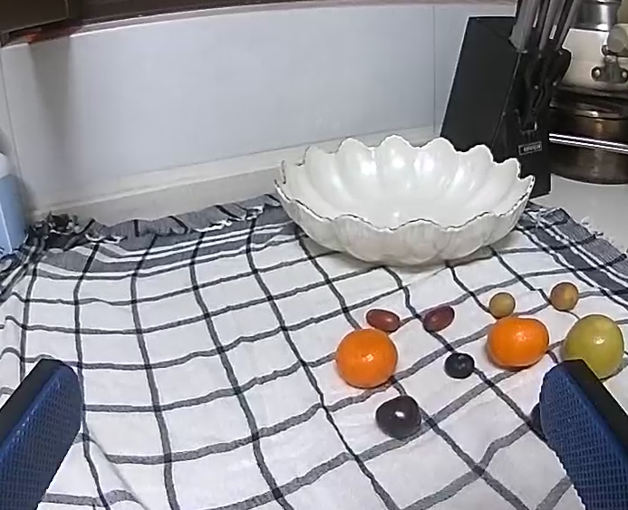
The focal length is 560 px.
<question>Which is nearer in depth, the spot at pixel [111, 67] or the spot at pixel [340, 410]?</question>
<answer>the spot at pixel [340, 410]</answer>
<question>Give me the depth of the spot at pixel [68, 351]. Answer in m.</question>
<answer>around 0.445 metres</answer>
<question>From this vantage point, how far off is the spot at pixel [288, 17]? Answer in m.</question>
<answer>around 0.668 metres</answer>
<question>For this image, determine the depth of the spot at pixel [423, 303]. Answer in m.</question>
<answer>around 0.492 metres</answer>
